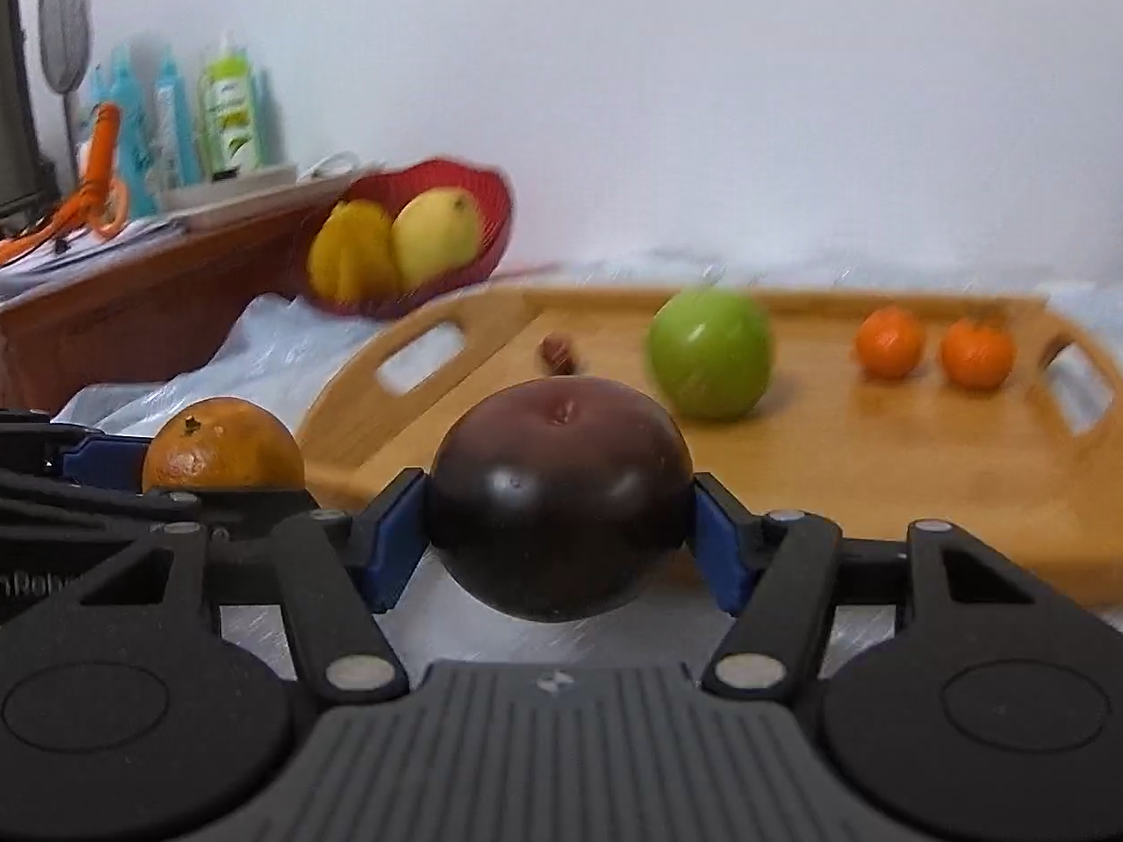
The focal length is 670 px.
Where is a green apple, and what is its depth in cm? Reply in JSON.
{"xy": [707, 345], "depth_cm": 27.2}
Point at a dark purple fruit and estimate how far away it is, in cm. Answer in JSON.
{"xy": [558, 494], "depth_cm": 11.6}
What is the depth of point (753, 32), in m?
0.618
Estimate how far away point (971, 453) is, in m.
0.232
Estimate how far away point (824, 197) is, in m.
0.649
